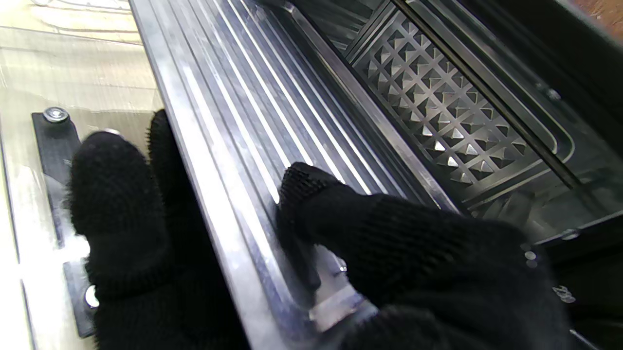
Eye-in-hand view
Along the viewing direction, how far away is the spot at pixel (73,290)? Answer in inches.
It's roughly 5.0 inches from the lens.
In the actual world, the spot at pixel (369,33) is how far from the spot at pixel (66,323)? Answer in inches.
~14.0 inches
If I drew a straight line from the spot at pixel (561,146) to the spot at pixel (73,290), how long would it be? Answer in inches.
12.9 inches
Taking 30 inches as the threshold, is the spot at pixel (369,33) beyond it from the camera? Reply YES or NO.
NO
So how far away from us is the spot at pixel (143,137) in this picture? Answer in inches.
Around 7.6 inches.
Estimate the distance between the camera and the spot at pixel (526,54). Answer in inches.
4.0 inches, roughly.
